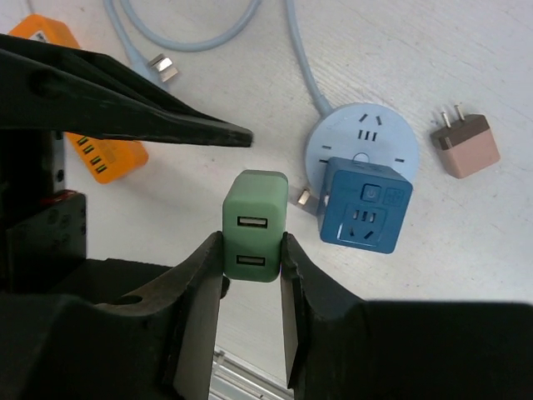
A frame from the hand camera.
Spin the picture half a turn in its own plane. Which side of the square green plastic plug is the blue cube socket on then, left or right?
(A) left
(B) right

A

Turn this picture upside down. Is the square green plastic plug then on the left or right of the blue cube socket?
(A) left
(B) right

B

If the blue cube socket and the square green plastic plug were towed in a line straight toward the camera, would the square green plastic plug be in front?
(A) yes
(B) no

A

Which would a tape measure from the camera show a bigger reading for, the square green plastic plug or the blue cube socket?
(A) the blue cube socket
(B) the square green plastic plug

A

